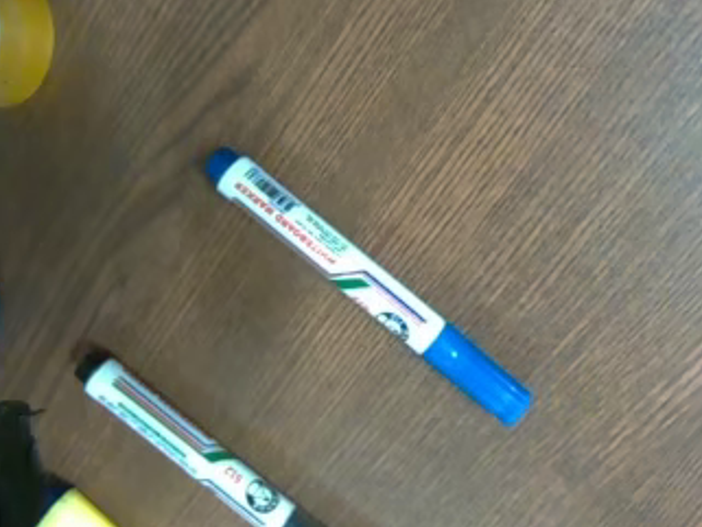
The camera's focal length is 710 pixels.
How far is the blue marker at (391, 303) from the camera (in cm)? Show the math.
Physical size ≈ 14.1 cm
Opposite edges: (211, 155), (523, 412)
Size in the image = √((523 - 211)² + (412 - 155)²) = 404 px
Depth = focal length · physical size / size in the image = 710 · 14.1 / 404 = 24.8 cm
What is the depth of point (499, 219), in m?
0.246
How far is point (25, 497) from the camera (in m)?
0.091
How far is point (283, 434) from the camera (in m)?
0.275
